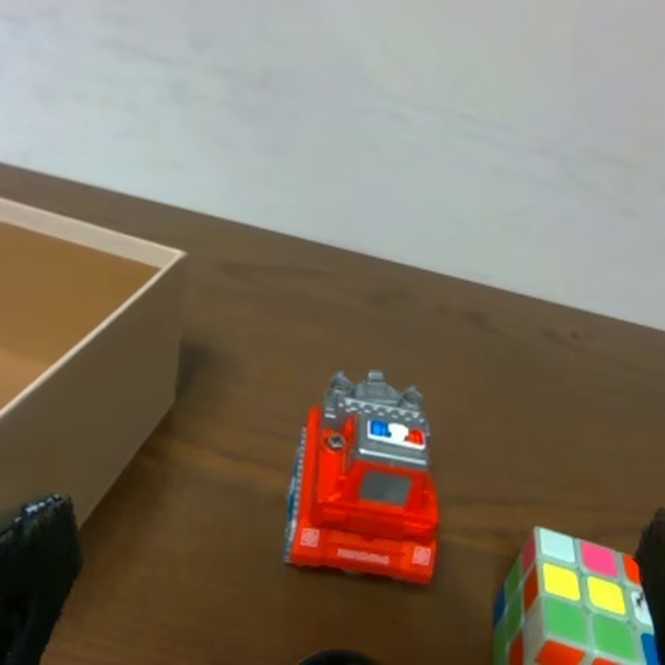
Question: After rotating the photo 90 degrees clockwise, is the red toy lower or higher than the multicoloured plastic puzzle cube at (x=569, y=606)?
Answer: higher

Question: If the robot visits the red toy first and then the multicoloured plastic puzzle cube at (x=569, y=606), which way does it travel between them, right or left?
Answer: right

